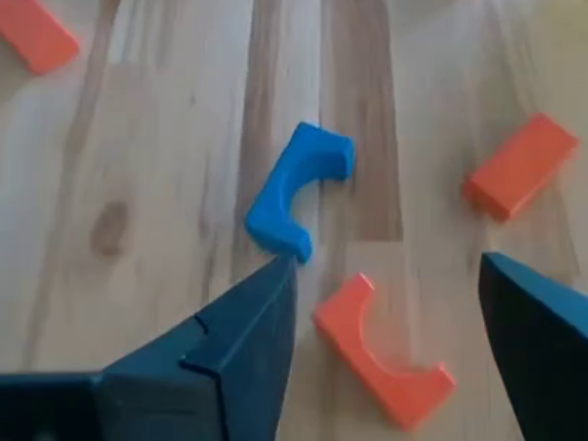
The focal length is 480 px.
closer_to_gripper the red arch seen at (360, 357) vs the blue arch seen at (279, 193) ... the red arch
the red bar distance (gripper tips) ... 0.17 m
